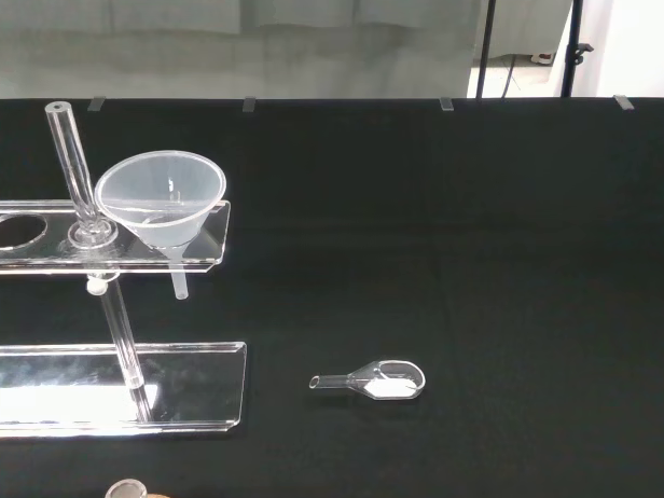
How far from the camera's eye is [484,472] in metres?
0.553

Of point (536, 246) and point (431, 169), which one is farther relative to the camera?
point (431, 169)

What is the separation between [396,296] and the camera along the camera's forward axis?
710 millimetres

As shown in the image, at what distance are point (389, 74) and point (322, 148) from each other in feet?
2.164

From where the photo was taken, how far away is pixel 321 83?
1528 mm

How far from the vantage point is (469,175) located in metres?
0.893

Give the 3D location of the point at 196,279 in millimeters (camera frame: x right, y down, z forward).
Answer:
(-149, 34, 725)

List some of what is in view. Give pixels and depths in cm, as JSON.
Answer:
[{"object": "funnel", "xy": [162, 198], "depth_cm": 50.3}, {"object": "shelf", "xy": [59, 252], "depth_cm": 47.9}]

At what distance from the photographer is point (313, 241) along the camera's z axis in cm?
77.9

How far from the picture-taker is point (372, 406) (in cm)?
60.0

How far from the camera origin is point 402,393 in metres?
0.605

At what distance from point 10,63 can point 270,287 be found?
1.053 metres

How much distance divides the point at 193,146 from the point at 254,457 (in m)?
0.513

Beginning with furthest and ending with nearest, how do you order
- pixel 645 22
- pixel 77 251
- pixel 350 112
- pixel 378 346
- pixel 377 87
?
1. pixel 377 87
2. pixel 645 22
3. pixel 350 112
4. pixel 378 346
5. pixel 77 251

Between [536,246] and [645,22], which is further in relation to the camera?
[645,22]

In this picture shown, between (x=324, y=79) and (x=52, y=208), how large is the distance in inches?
42.80

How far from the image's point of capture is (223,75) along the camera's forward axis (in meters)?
1.497

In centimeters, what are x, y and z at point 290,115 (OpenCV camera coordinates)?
(-6.3, -20.4, 100.8)
